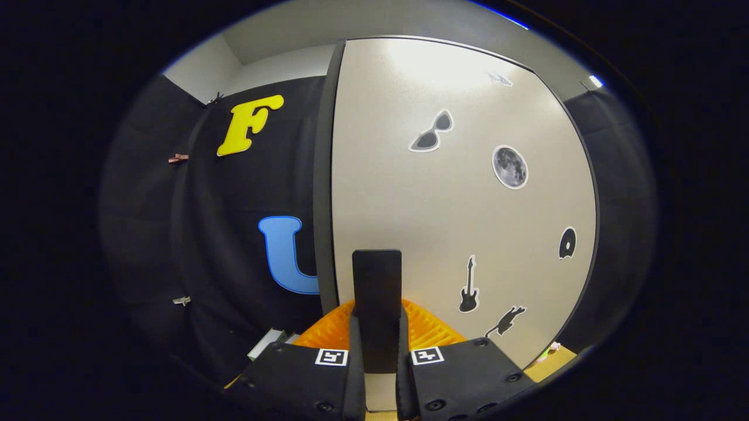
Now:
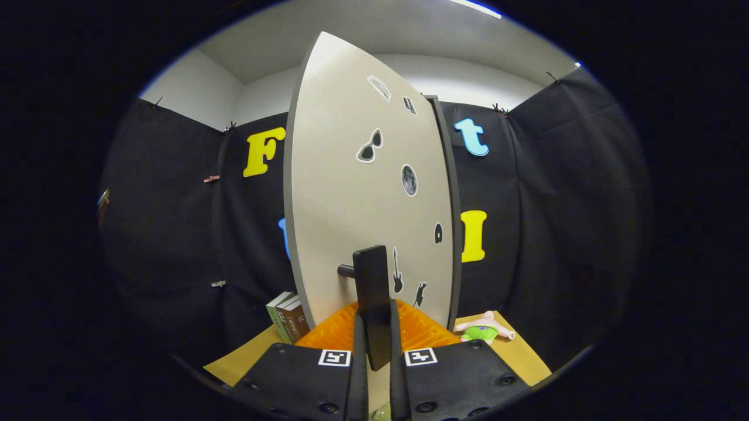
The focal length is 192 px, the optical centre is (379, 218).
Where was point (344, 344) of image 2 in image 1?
on the gripper
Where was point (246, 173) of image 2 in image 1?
[220, 151]
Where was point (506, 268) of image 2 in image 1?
hidden
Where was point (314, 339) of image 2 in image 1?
on the gripper
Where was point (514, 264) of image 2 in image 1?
hidden
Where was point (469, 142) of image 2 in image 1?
hidden
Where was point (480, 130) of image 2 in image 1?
hidden
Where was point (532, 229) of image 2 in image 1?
hidden
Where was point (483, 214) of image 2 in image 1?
hidden
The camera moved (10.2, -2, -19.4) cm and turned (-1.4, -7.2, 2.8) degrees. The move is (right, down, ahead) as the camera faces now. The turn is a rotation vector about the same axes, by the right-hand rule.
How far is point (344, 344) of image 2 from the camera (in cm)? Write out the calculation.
Match in image 1: it moves with the camera, so can't triangulate
Depth by eye ≈ 7.9 cm
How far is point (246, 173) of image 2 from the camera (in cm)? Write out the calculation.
Match in image 1: (220, 151)
Lens distortion: too large to triangulate
Depth by eye ≈ 79.0 cm
